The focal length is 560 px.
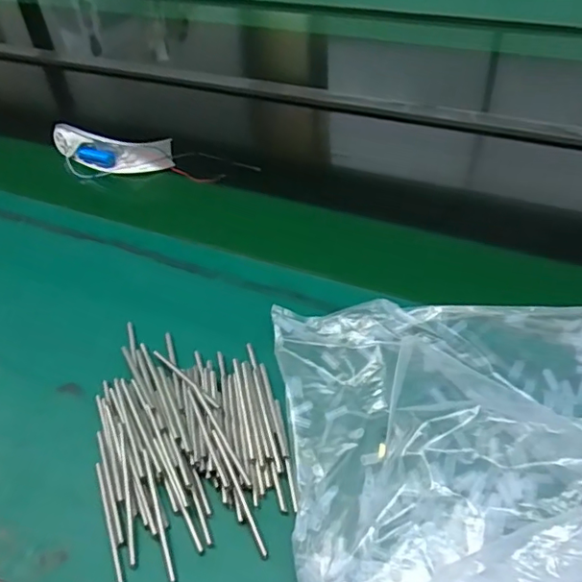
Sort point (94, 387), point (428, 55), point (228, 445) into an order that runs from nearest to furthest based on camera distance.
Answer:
point (228, 445) < point (94, 387) < point (428, 55)

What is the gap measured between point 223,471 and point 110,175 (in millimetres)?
543

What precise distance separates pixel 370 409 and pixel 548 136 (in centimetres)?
59.2

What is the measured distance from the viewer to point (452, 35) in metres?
1.689

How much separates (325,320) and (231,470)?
17.9cm

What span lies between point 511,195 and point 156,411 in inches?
67.61

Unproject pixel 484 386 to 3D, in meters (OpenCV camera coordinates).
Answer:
(0.172, 0.085, 0.494)

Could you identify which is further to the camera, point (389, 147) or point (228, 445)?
point (389, 147)

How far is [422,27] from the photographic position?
5.695ft

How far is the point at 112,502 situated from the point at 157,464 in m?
0.043

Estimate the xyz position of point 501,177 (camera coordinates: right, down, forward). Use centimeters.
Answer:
(71.7, -38.7, 188.5)

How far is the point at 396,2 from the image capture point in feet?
5.625

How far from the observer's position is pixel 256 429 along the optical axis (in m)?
0.480

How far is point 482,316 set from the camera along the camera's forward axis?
1.796ft

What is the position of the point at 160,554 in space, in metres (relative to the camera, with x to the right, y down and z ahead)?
(-0.097, 0.197, 0.417)

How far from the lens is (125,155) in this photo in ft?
2.654

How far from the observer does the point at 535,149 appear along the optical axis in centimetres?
180.2

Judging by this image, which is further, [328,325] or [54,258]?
[54,258]

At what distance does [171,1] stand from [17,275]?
83.42 inches

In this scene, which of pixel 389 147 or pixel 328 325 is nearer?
pixel 328 325

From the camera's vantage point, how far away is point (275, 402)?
502 mm

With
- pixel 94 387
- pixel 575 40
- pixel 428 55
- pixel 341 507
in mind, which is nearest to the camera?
pixel 341 507

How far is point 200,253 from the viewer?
0.674m
